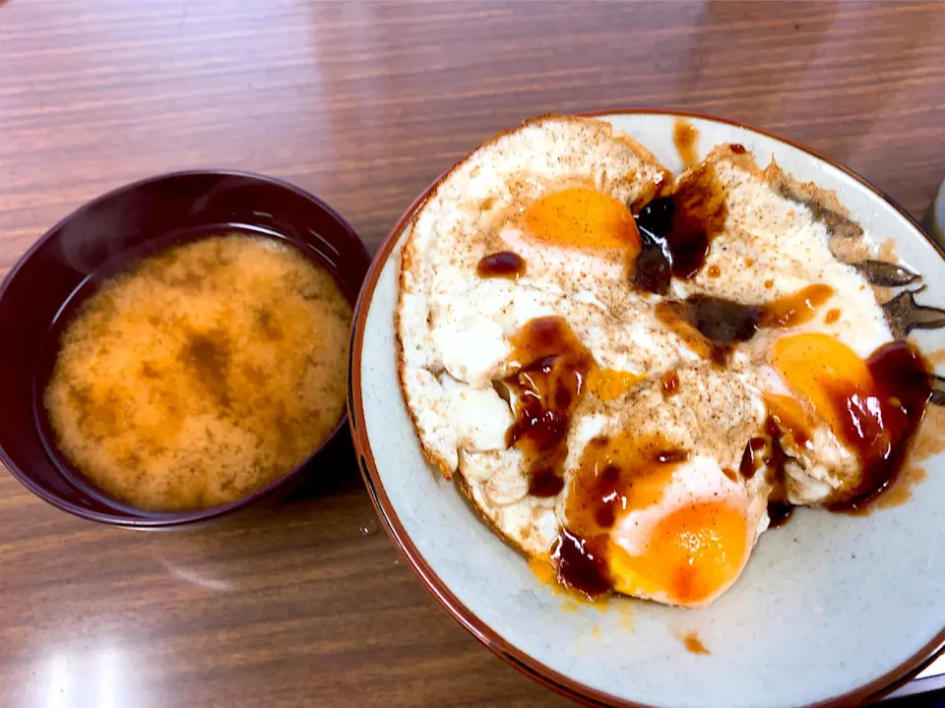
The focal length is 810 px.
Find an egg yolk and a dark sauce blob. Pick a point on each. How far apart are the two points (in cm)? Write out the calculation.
Egg yolk: at (686, 555), depth ≈ 23.2 cm
Dark sauce blob: at (546, 397), depth ≈ 24.0 cm
Gap across the image ≈ 6.0 cm
Depth gap = 24.0 - 23.2 = 0.8 cm
Distance = √(gap across the image² + depth gap²) = √(6.0² + 0.8²) = 6.1 cm
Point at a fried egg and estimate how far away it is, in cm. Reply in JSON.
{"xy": [643, 364], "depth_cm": 24.8}
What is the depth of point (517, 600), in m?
0.224
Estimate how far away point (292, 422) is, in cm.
26.5
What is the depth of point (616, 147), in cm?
28.0
